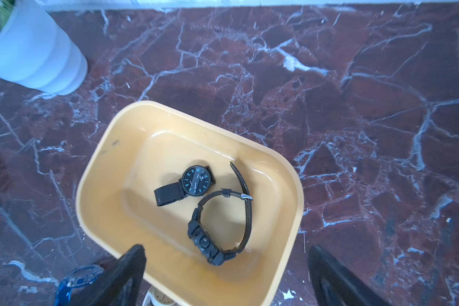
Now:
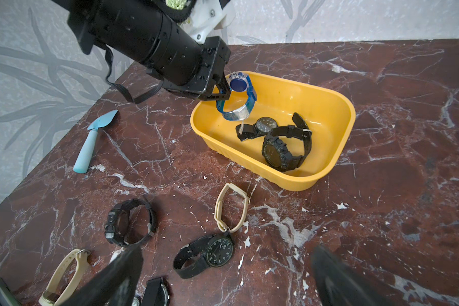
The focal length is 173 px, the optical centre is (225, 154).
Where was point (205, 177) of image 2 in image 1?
hidden
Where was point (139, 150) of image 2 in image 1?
[37, 220]
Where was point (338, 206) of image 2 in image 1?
[284, 295]
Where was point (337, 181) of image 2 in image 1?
hidden
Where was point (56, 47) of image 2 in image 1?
out of view
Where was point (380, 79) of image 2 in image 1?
[345, 84]
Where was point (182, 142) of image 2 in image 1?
hidden
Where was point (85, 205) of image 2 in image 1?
out of view
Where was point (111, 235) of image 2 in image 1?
out of view
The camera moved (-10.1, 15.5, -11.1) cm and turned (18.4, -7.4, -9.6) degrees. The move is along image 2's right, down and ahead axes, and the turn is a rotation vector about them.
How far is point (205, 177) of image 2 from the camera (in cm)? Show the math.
Same point in image 1: hidden, so can't triangulate
Depth: about 32.4 cm
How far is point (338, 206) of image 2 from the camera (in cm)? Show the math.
Same point in image 1: (284, 295)
Lens distortion: small, but non-square pixels can throw off triangulation
Depth: about 24.7 cm
